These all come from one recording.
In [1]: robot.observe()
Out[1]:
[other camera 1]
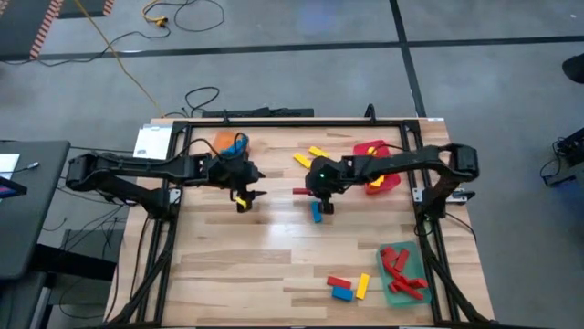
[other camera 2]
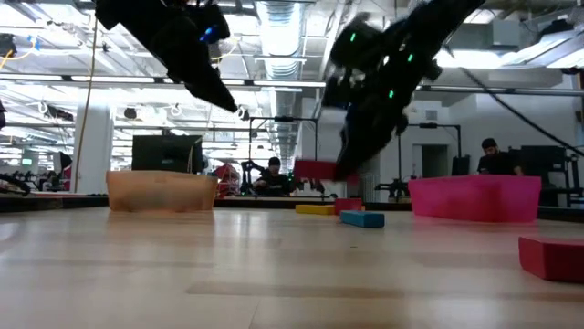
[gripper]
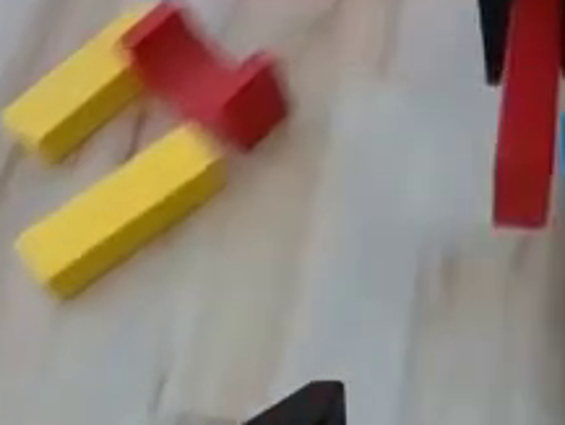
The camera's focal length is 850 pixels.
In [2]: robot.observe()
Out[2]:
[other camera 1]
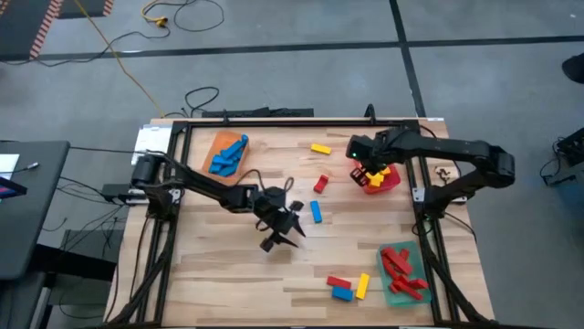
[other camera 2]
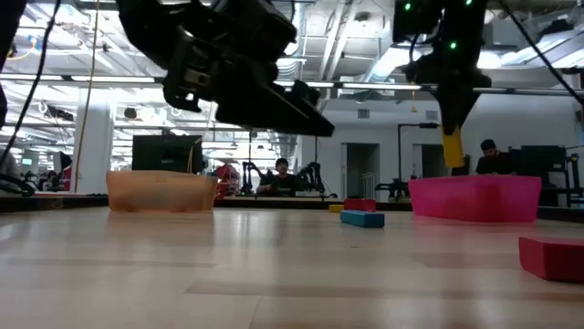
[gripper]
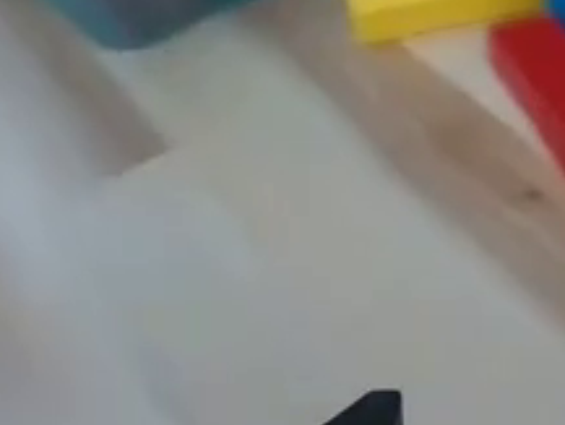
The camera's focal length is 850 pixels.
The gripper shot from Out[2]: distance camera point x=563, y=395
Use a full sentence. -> Point x=563, y=395 appears at a camera distance of 19.7 centimeters.
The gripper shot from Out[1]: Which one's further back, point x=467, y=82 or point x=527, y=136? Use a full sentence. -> Of point x=467, y=82 and point x=527, y=136, the one sitting further away is point x=467, y=82.
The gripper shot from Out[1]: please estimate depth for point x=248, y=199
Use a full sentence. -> The camera sees point x=248, y=199 at a depth of 33.6 centimeters.
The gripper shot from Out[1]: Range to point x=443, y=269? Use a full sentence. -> Point x=443, y=269 has a depth from the camera of 29.8 centimeters.
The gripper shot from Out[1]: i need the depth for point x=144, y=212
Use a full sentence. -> Seen from the camera, point x=144, y=212 lies at a depth of 32.8 centimeters.
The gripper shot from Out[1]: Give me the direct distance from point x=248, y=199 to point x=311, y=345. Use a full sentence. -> Measured in 3D, the distance from point x=248, y=199 to point x=311, y=345 is 6.9 centimeters.
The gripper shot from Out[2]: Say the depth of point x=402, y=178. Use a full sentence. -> Point x=402, y=178 lies at roughly 26.3 centimeters from the camera.
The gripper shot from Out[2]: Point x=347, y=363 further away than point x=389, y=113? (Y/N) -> N.
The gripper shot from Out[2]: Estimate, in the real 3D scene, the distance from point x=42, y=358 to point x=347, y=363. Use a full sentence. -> Point x=347, y=363 lies at a distance from point x=42, y=358 of about 8.3 centimeters.
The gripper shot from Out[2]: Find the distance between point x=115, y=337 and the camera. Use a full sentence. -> Along the camera's viewing axis, point x=115, y=337 is 24.2 centimeters out.
